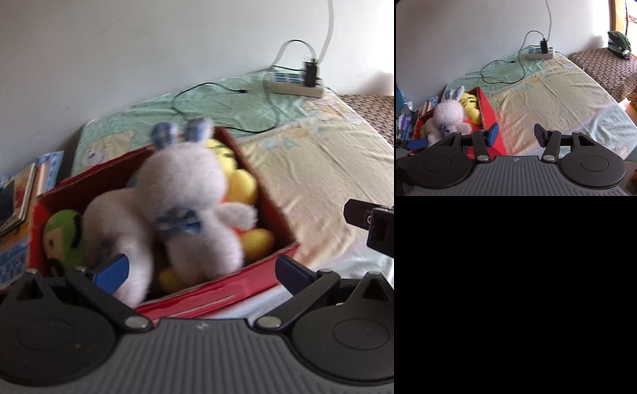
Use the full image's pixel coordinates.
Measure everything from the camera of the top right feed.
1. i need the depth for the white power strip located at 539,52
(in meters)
0.582 meters
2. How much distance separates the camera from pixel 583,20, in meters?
0.652 meters
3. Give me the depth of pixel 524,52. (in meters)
0.692 meters
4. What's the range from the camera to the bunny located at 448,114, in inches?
7.7 inches
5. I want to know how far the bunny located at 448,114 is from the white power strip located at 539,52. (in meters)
0.547 meters
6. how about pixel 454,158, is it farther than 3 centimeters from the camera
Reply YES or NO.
YES
